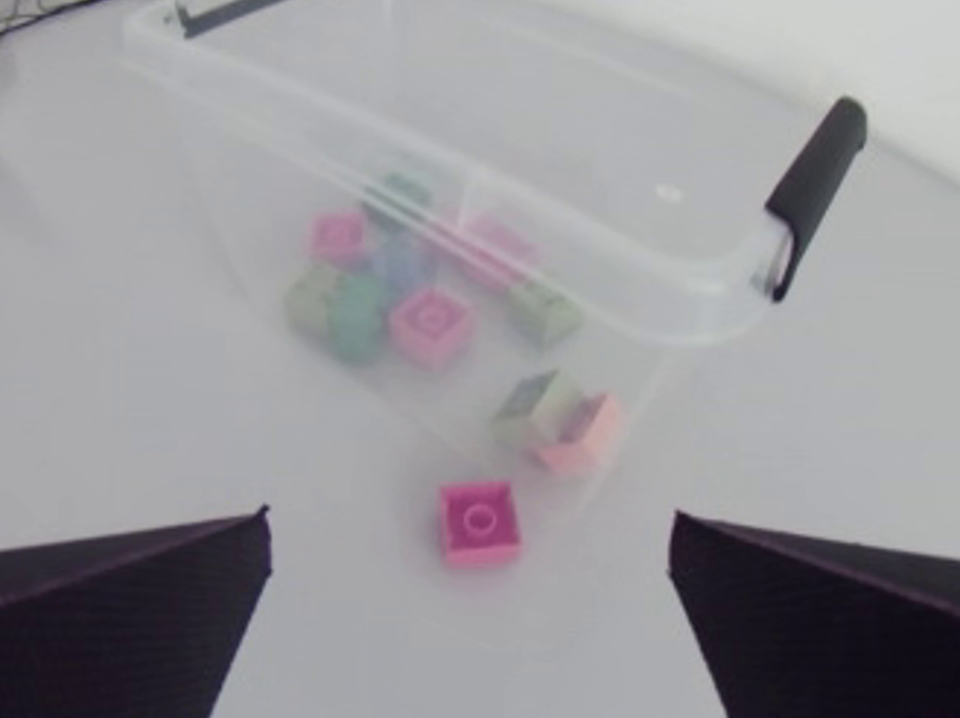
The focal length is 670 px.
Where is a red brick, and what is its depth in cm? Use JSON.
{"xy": [482, 526], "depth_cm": 27.9}
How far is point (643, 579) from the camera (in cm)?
27.9
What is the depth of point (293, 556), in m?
0.279
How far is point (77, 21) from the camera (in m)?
0.715
